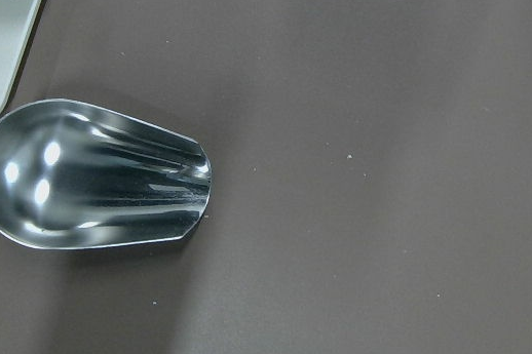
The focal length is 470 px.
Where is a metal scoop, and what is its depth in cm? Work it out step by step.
Pixel: (73, 173)
Edges: (78, 102), (78, 247)
Size in the image = 247 - 102 = 145 px
Real size ≈ 10.0 cm
Distance from the camera = focal length × real size / size in the image = 470 × 10.0 / 145 = 32.4 cm
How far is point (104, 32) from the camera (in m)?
0.35
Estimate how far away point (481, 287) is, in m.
0.35
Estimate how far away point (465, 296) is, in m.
0.35
